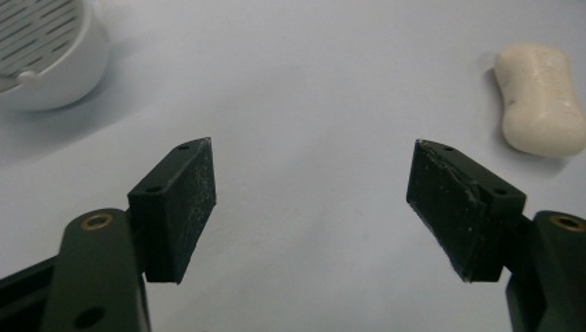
1. Can you see the soap? (Y/N)
Y
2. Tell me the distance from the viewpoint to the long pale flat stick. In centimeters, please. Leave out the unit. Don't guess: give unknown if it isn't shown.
unknown
